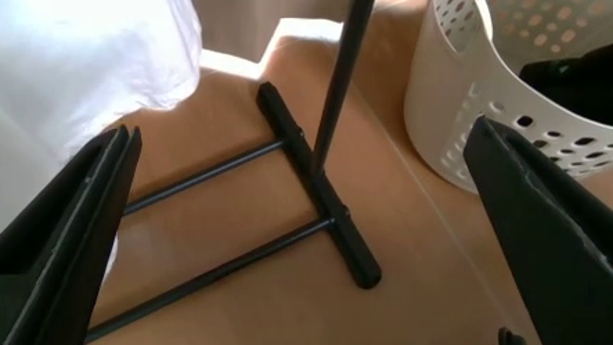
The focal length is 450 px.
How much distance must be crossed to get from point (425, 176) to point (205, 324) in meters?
0.457

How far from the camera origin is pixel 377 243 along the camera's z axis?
2.541ft

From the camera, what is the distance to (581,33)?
84.0 cm

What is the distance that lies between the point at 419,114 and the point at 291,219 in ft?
0.915

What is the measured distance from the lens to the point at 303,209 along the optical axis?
30.90 inches

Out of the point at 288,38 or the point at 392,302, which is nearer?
the point at 392,302

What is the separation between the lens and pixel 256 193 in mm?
792

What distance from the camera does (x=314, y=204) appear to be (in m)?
0.786

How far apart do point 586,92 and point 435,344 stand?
0.425 m

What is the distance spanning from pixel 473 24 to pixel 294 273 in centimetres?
44.8

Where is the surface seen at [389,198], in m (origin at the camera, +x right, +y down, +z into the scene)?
(0.143, 0.045, 0.811)

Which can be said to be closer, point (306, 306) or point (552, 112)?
point (552, 112)

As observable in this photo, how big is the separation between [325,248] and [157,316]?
290 mm

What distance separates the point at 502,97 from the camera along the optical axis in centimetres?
56.4

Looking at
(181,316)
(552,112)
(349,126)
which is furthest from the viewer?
(349,126)

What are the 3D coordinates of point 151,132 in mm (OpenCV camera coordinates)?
(-292, -76, 825)

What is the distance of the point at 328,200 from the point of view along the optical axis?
0.768m

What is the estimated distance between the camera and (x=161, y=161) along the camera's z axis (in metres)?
0.802

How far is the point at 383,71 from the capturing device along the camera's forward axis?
93.8 cm

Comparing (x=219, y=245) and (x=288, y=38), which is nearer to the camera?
(x=219, y=245)

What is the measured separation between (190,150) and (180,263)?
21.0cm

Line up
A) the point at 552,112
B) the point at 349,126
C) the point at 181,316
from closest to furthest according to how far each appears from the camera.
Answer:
the point at 552,112 < the point at 181,316 < the point at 349,126

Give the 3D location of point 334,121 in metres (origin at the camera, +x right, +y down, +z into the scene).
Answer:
(0.036, -0.070, 0.617)
